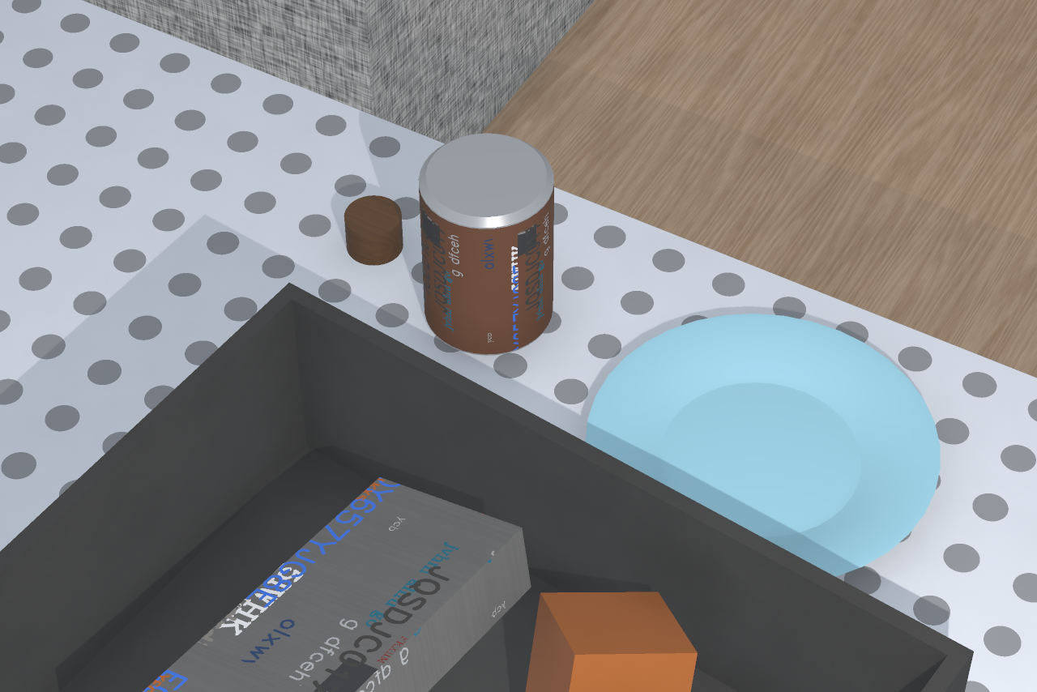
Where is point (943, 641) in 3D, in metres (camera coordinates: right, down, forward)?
(0.193, 0.134, 1.131)

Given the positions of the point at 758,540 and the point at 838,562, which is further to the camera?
the point at 838,562

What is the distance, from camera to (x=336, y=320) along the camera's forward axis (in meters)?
1.267

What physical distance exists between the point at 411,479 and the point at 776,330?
0.769ft

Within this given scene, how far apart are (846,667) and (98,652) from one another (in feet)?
1.251

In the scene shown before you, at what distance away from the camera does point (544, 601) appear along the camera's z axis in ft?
3.899

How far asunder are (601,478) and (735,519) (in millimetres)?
144

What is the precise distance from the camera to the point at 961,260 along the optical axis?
231.2 centimetres

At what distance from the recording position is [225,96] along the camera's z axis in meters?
1.560

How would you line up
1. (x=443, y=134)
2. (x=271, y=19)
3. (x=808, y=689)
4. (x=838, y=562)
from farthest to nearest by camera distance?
1. (x=443, y=134)
2. (x=271, y=19)
3. (x=838, y=562)
4. (x=808, y=689)

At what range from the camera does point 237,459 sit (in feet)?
4.277

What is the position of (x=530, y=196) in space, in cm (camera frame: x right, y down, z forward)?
(0.6, -8.1, 134.1)

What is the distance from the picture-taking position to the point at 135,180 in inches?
59.42

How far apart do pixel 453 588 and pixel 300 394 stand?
21.1 cm

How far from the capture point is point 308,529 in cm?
132.4

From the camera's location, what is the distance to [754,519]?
1.326 m

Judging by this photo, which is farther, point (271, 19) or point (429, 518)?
point (271, 19)
